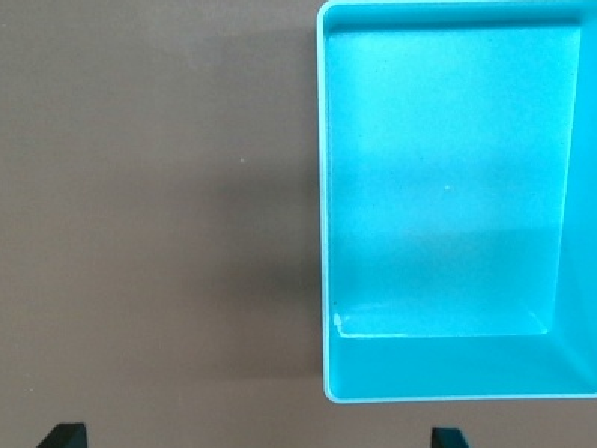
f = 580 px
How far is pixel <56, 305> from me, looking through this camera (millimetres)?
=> In this image, the depth of pixel <56, 305> is roughly 577 millimeters.
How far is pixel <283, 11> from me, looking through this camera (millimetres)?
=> In this image, the depth of pixel <283, 11> is roughly 502 millimeters.
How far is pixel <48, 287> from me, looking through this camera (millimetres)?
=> In this image, the depth of pixel <48, 287> is roughly 572 millimeters.
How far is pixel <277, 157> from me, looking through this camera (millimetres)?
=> In this image, the depth of pixel <277, 157> is roughly 535 millimeters.
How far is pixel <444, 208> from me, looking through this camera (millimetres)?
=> In this image, the depth of pixel <444, 208> is roughly 545 millimeters.
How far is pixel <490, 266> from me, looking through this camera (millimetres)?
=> In this image, the depth of pixel <490, 266> is roughly 558 millimeters.
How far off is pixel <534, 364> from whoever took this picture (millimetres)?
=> Along the camera's viewing axis, pixel <534, 364> is 527 millimeters out.
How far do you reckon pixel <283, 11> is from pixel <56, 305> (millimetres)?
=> The actual distance between pixel <283, 11> and pixel <56, 305> is close to 357 millimeters.
